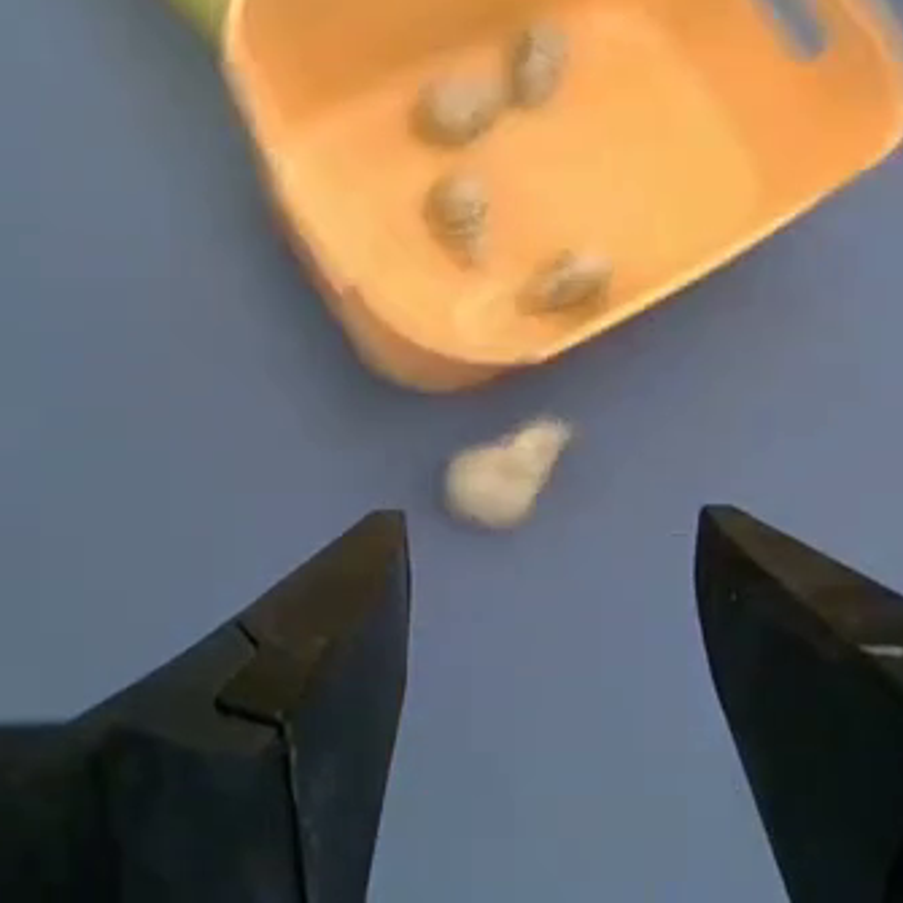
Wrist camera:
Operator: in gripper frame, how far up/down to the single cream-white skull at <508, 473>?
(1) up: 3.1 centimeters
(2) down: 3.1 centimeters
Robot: (2)
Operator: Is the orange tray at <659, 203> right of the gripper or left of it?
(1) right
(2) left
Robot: (1)
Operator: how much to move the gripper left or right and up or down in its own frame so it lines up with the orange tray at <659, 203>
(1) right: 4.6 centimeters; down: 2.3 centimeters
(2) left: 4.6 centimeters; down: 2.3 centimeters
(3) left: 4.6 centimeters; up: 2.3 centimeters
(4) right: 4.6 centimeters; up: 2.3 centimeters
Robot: (4)
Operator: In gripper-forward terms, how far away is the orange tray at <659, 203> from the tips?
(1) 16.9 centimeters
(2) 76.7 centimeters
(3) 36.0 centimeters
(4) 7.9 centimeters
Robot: (1)
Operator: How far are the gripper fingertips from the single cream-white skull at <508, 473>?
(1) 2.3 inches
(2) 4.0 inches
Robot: (2)
